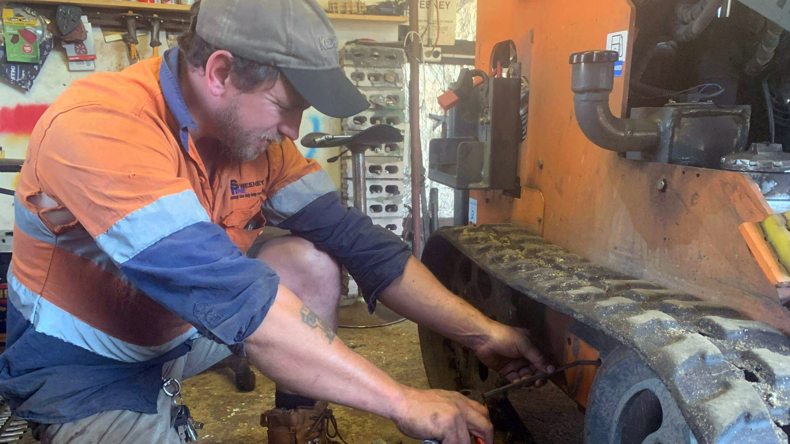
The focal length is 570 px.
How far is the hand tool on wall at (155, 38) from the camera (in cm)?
360.2
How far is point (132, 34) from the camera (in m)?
3.59
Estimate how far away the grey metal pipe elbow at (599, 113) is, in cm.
112.1
